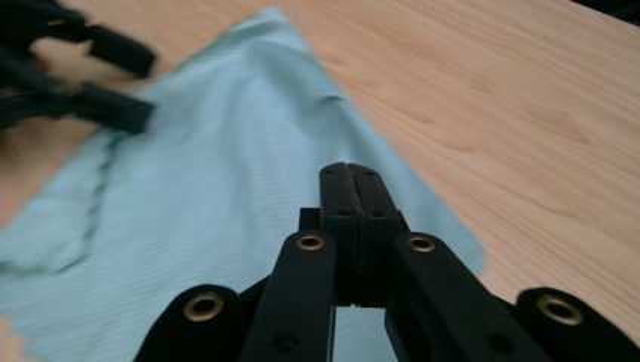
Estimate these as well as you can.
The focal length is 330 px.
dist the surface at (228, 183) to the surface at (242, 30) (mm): 134
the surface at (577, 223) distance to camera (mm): 177
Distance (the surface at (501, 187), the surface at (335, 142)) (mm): 102
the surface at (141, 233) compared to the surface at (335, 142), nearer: surface at (141, 233)
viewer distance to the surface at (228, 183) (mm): 188
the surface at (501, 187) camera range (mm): 190
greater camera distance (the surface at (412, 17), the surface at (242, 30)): surface at (412, 17)
